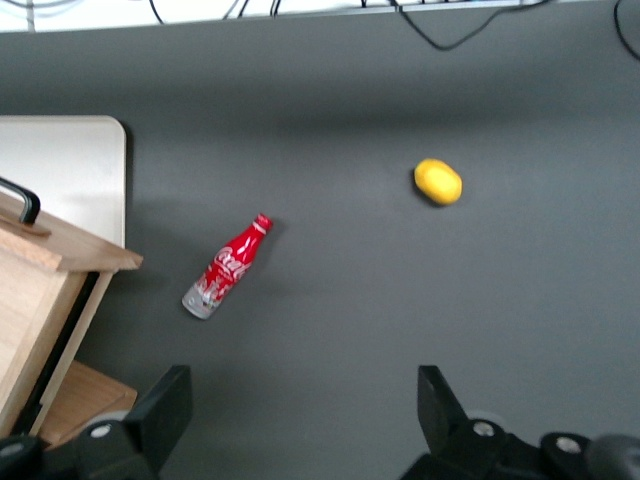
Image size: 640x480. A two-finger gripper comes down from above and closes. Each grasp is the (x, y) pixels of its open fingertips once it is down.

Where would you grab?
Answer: [[416, 196], [455, 168]]

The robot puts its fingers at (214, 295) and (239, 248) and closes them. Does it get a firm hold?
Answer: No

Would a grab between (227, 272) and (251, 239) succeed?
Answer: No

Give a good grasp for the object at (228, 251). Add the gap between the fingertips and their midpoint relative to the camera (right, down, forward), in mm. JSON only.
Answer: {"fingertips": [[215, 250], [249, 277]], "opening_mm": 72, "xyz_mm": [-154, 39, 644]}

